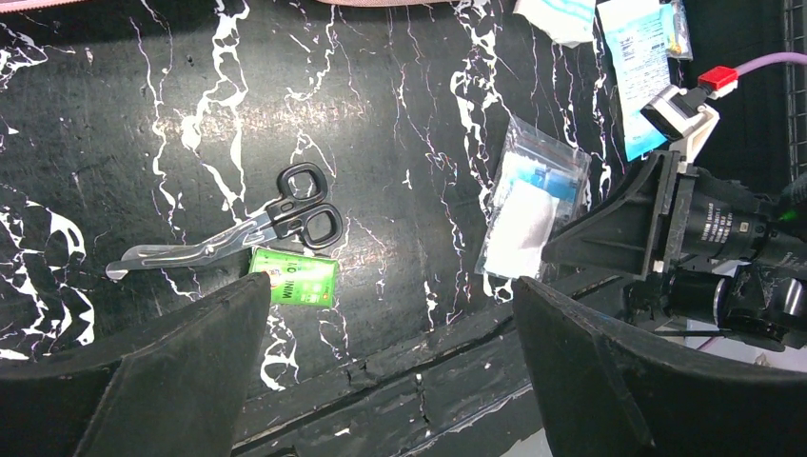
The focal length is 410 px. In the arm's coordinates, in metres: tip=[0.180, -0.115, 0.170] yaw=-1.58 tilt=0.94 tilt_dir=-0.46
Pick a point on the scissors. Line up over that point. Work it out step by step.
Scissors: at (286, 214)
Where the gripper would land: (277, 246)
Offset right in the picture ~ 0.008 m
Offset up in the picture ~ 0.022 m
Picture right, in the arm's axes = (cos(yaw), sin(yaw)) = (cos(-1.58), sin(-1.58)) = (-0.009, -1.000)
Picture up, in the arm's axes = (-sin(yaw), cos(yaw)) = (1.000, -0.009)
Move = offset right * picture right + offset up * picture up = 0.008 * (-0.009, -1.000) + 0.022 * (1.000, -0.009) = (0.022, -0.008) m
Target = tip + move = (0.180, -0.115) + (0.022, -0.008) = (0.202, -0.123) m
Distance to move = sqrt(0.022**2 + (-0.008)**2) = 0.023 m
Lined up before moving (within 0.02 m)? 0.023 >= 0.02, so no
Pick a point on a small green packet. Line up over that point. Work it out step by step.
Small green packet: at (304, 275)
Where the gripper would land: (277, 246)
Offset right in the picture ~ 0.013 m
Offset up in the picture ~ -0.019 m
Picture right, in the arm's axes = (cos(yaw), sin(yaw)) = (cos(-1.58), sin(-1.58)) = (-0.009, -1.000)
Picture up, in the arm's axes = (-sin(yaw), cos(yaw)) = (1.000, -0.009)
Move = offset right * picture right + offset up * picture up = 0.013 * (-0.009, -1.000) + (-0.019) * (1.000, -0.009) = (-0.019, -0.013) m
Target = tip + move = (0.180, -0.115) + (-0.019, -0.013) = (0.161, -0.128) m
Distance to move = sqrt((-0.019)**2 + (-0.013)**2) = 0.023 m
Lined up before moving (within 0.02 m)? 0.023 >= 0.02, so no
